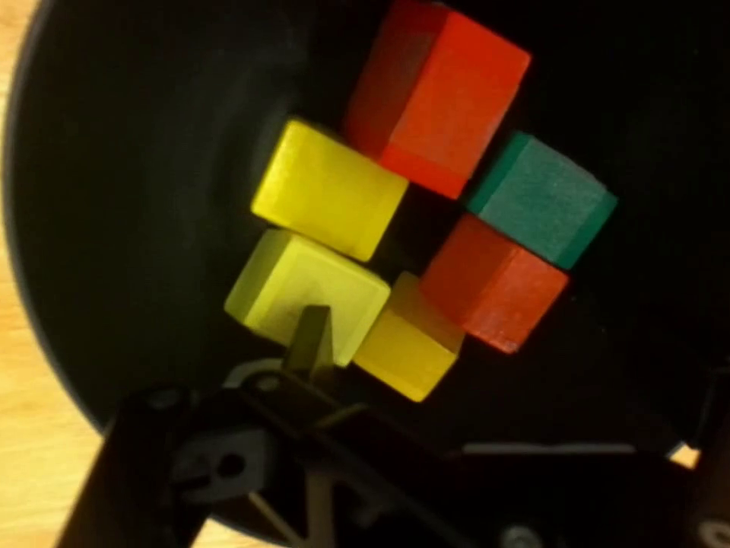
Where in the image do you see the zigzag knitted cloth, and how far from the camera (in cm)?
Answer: no zigzag knitted cloth in this image
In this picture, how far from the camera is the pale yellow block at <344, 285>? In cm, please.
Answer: 15.3
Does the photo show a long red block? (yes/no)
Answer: yes
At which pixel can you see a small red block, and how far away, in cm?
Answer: <512, 297>, 15.3 cm
